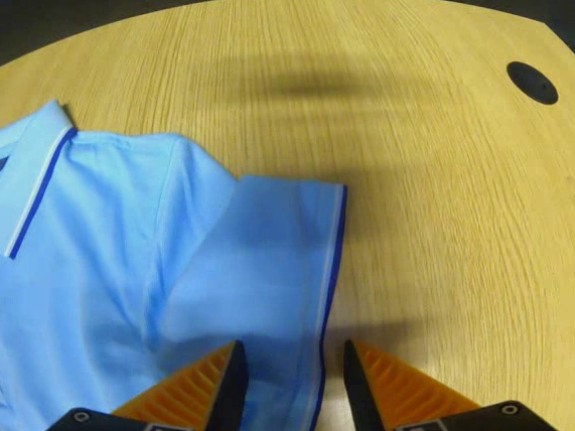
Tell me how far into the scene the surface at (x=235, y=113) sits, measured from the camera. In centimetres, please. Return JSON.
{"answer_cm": 18.0}

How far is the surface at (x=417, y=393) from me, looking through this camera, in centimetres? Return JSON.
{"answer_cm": 8.8}

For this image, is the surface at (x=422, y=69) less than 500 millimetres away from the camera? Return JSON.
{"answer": true}

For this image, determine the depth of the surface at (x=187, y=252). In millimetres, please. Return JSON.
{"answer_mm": 153}

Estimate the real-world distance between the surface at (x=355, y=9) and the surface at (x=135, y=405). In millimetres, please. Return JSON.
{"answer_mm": 322}

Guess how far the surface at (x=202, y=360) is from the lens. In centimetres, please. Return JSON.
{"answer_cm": 11.9}

